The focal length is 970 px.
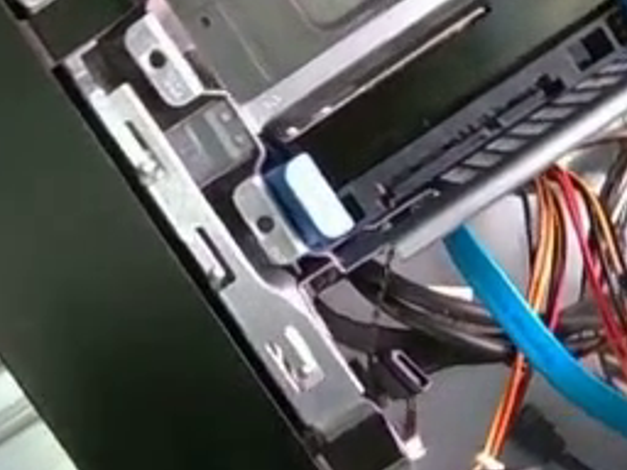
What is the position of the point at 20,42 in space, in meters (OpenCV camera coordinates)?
(-0.049, -0.032, 0.158)

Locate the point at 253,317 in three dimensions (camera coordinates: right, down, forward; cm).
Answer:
(-1.1, 1.4, 17.0)

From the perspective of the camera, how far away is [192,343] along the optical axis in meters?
0.166

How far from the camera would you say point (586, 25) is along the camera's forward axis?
18.3cm

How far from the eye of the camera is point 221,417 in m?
0.168

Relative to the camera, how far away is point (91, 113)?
0.165 meters

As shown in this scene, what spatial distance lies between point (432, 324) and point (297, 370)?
4.11 inches

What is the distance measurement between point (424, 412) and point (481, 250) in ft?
0.428

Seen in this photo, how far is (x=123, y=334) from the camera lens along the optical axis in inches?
6.50

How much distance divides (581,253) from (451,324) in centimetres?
4.2

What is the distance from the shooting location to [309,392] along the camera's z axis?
17.3cm

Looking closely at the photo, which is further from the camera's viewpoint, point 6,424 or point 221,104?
point 6,424

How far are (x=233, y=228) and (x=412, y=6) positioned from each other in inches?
2.10

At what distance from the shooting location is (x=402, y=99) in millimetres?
183

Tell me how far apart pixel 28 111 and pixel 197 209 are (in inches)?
1.30

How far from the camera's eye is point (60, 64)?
0.166 meters

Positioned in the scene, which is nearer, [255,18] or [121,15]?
[121,15]

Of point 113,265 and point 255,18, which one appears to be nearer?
point 113,265

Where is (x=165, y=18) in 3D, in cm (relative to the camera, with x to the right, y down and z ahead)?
(-2.9, -4.2, 18.5)

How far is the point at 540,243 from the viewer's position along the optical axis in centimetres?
27.4
